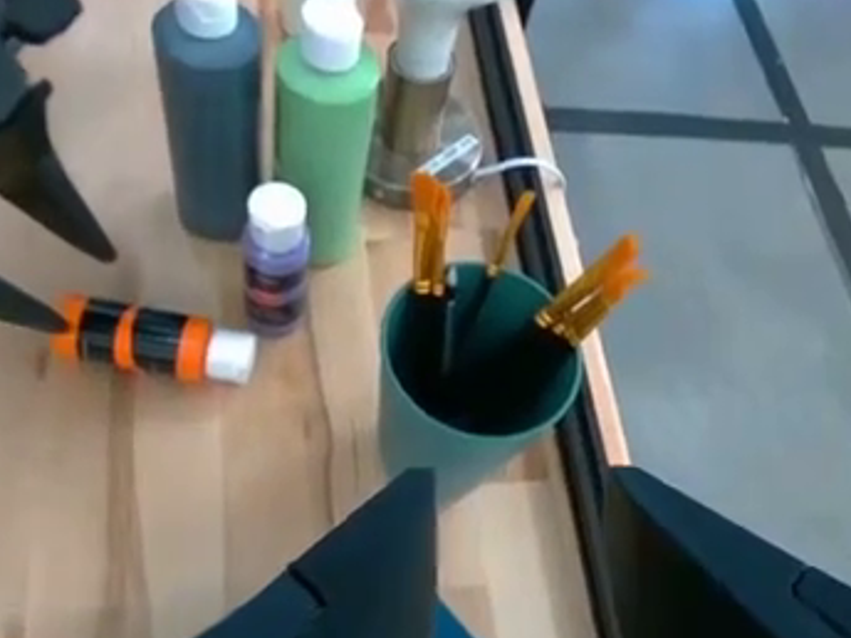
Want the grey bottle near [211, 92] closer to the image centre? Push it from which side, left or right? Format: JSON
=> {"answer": "left"}
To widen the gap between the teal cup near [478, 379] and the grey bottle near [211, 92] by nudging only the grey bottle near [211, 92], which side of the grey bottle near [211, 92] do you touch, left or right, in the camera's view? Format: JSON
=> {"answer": "right"}
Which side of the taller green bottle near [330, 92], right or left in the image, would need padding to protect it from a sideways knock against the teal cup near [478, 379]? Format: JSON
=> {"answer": "right"}
